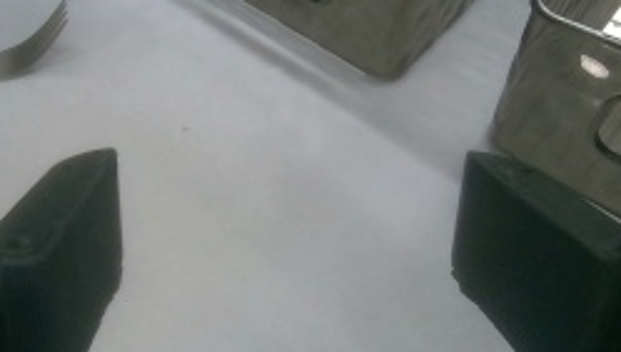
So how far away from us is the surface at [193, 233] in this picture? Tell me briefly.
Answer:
Its depth is about 22.3 centimetres.
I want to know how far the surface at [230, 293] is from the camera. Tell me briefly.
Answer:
It's roughly 21.1 centimetres from the lens.
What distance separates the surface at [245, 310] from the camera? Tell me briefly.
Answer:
About 20.7 centimetres from the camera.
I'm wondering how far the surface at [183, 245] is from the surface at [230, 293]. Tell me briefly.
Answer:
I get 2.9 centimetres.
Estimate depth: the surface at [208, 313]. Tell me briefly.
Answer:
It's about 20.7 centimetres away.
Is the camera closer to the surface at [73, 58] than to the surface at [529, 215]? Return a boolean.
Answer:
False
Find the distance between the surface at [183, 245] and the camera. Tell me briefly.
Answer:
Somewhere near 22.1 centimetres.
